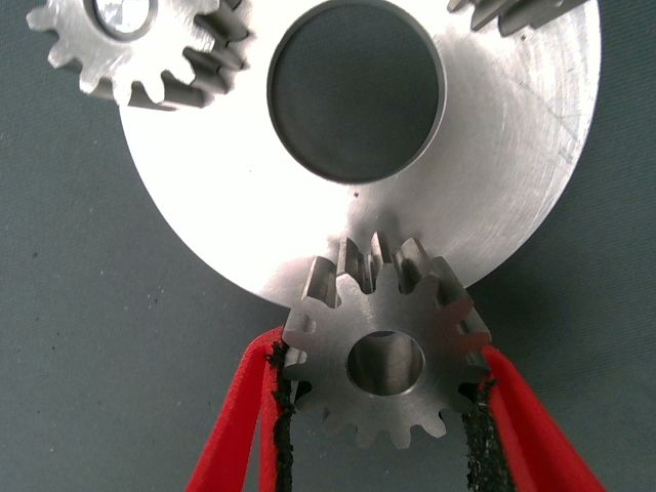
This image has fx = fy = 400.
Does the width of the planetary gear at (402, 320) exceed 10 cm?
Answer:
no
